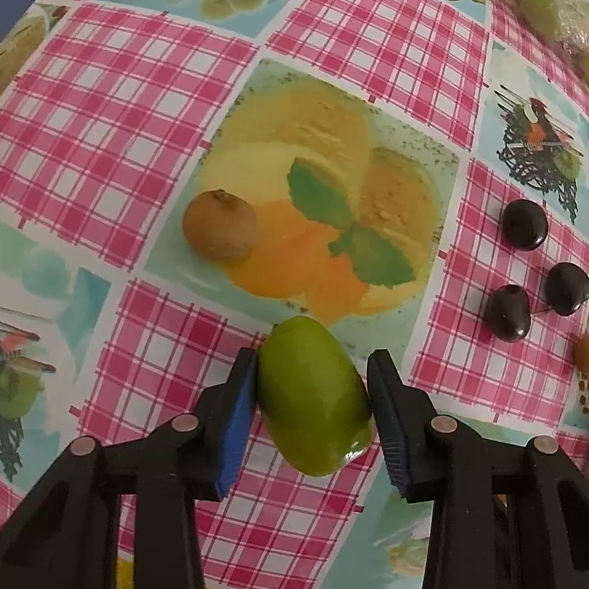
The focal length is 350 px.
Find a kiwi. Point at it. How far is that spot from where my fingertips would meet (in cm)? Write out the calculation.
Where the fingertips would meet: pixel (309, 356), depth ≈ 13.1 cm
Kiwi: pixel (219, 222), depth ≈ 11.3 cm
Ahead = object depth − fingertip depth = 11.3 − 13.1 = -1.8 cm
Right of the fingertips ≈ -3.0 cm
Down from the fingertips ≈ -4.9 cm
Distance = √(ahead² + right² + down²) = √((-1.8)² + (-3.0)² + (-4.9)²) = 6.0 cm
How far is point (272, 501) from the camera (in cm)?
12.1
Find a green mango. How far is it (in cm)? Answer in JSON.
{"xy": [314, 407], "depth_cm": 9.7}
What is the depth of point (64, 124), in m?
0.12
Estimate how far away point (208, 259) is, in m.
0.13
